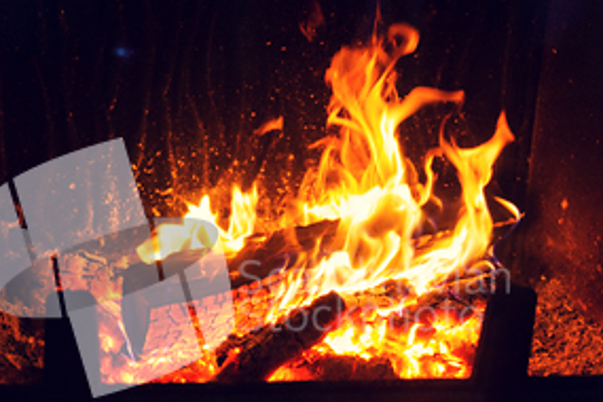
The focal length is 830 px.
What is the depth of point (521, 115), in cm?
110.2
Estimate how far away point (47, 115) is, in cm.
104.7
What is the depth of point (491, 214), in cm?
111.5
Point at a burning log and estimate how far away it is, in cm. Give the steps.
Pixel: (280, 341)
Edges: (216, 377), (343, 305)
Span in pixels = √((343 - 216)² + (377 - 305)²) = 146 px
Real span ≈ 15.0 cm
Depth = focal length × real span / span in pixels = 830 × 15.0 / 146 = 85.3 cm
